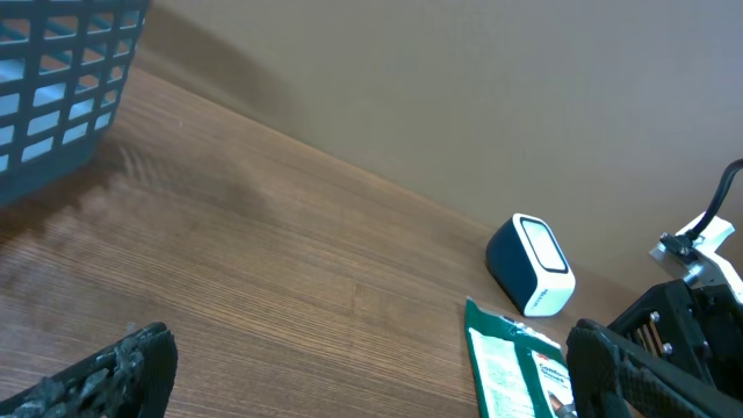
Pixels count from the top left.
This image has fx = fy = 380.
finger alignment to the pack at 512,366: Right by 5.5 inches, down by 9.1 inches
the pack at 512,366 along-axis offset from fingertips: 7.7 inches
